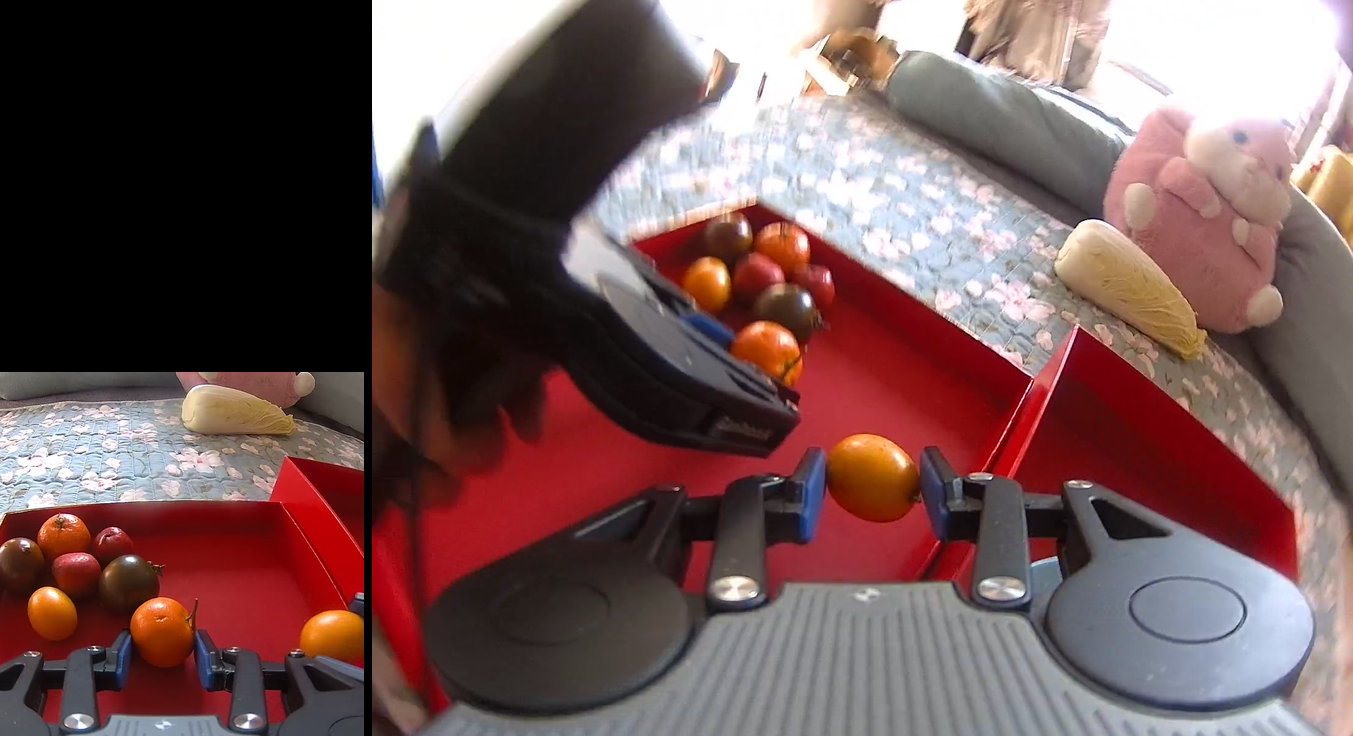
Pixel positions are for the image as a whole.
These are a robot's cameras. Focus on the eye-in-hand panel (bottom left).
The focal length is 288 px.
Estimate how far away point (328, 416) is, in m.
0.588
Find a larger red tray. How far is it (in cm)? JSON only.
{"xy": [241, 512], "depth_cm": 23.8}
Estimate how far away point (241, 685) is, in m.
0.077
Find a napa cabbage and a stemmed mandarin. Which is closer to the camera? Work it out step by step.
Napa cabbage: at (235, 411), depth ≈ 38.4 cm
Stemmed mandarin: at (162, 631), depth ≈ 13.7 cm
Depths: 13.7 < 38.4
Closer to the camera: stemmed mandarin
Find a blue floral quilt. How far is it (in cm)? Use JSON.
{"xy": [95, 455], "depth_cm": 33.6}
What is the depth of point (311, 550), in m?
0.199
